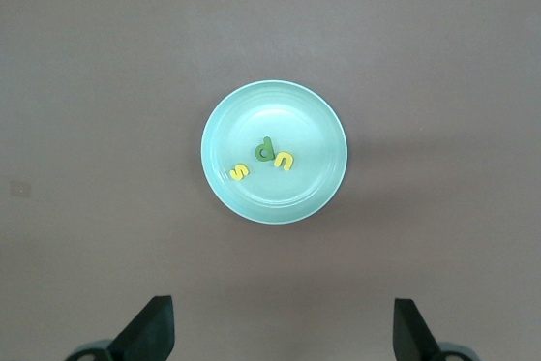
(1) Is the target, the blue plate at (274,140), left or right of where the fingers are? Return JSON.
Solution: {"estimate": "left"}
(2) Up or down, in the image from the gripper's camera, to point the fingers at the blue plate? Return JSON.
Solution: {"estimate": "up"}
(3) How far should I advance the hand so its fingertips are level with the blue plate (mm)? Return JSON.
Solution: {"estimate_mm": 374}
